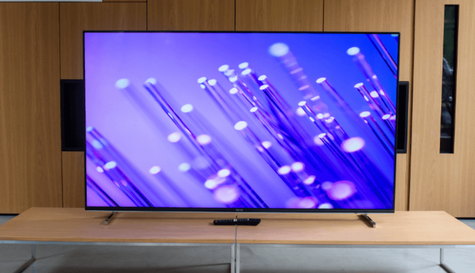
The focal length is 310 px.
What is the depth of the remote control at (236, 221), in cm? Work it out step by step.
Edges: (212, 221), (260, 222)
Actual size across the line of sight: about 29.3 cm
Size in pixels = sqrt((260 - 212)^2 + (222 - 221)^2) = 48 px
Depth = focal length * actual size / size in pixels = 310 * 29.3 / 48 = 189.2 cm
